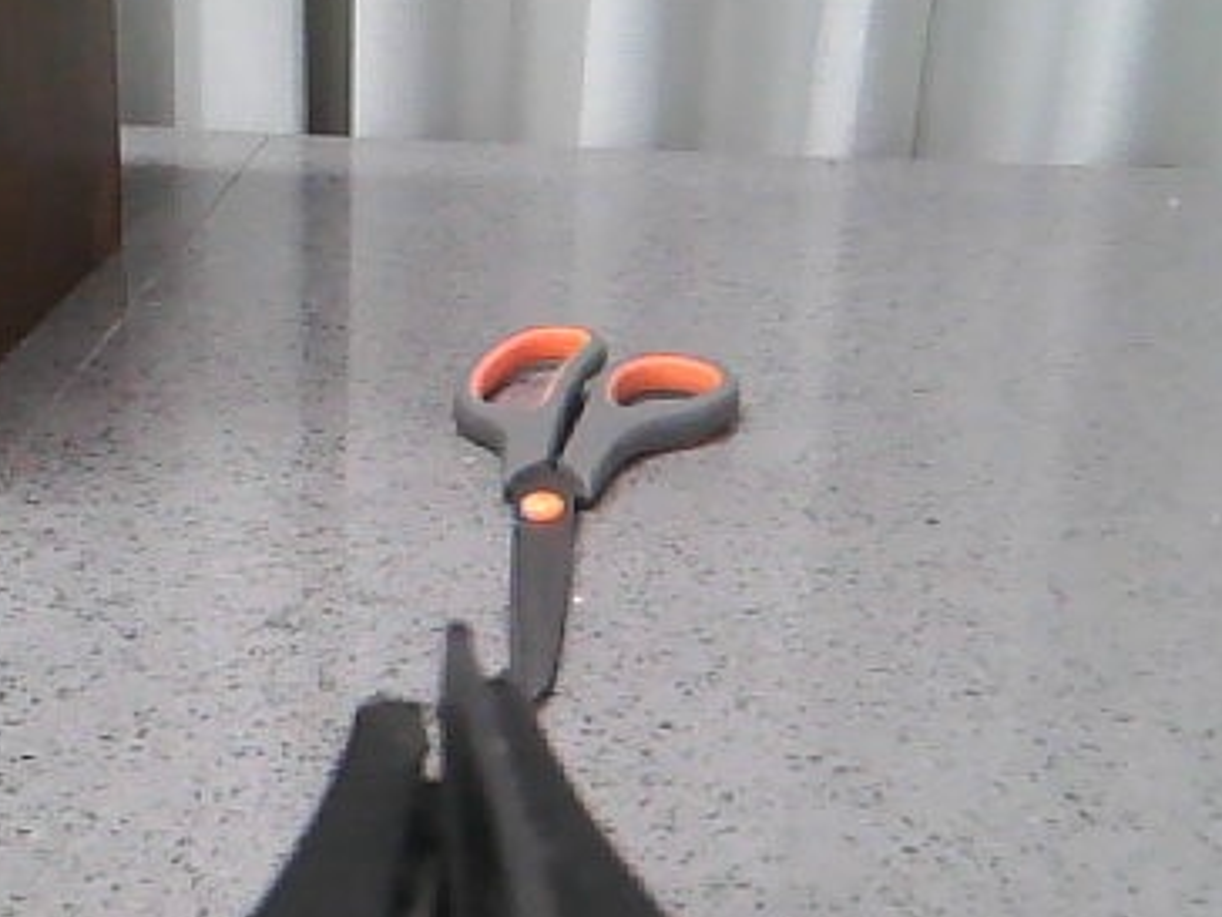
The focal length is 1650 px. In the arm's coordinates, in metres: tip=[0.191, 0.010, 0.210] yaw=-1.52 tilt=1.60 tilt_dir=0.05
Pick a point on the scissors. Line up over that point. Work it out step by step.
Scissors: at (572, 441)
Where the gripper would land: below the picture
Gap right in the picture ≈ 0.033 m
Gap up in the picture ≈ 0.306 m
Picture right, in the arm's axes = (cos(yaw), sin(yaw)) = (cos(-1.52), sin(-1.52)) = (0.051, -0.999)
Picture up, in the arm's axes = (-sin(yaw), cos(yaw)) = (0.999, 0.051)
Move = gap right × picture right + gap up × picture up = 0.033 × (0.051, -0.999) + 0.306 × (0.999, 0.051) = (0.307, -0.017) m
New position = tip + move = (0.191, 0.010) + (0.307, -0.017) = (0.498, -0.007) m
Length of the move = √(0.307² + (-0.017)²) = 0.307 m
Already lined up (within 0.02 m)? 0.307 ≥ 0.02, so no
